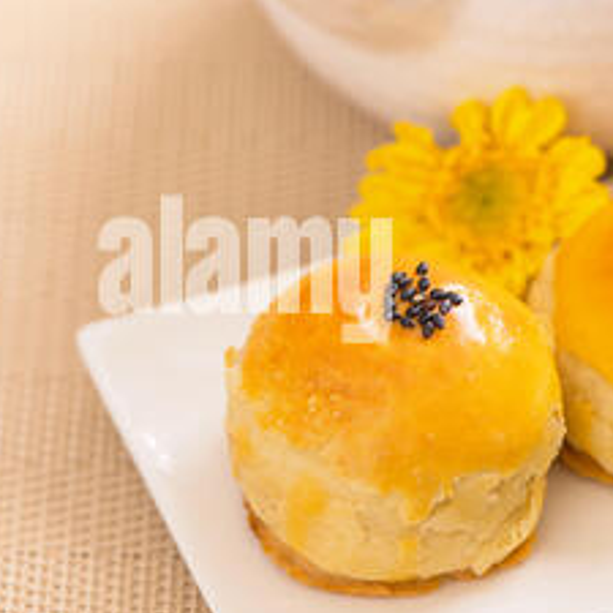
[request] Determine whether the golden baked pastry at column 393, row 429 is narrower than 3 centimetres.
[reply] No
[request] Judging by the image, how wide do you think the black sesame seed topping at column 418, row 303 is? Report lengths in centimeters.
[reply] Approximately 1.1 centimetres.
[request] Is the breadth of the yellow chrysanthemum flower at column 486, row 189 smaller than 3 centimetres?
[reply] No
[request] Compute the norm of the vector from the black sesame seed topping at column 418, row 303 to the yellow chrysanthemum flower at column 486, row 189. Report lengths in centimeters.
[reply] Just about 5.3 centimetres.
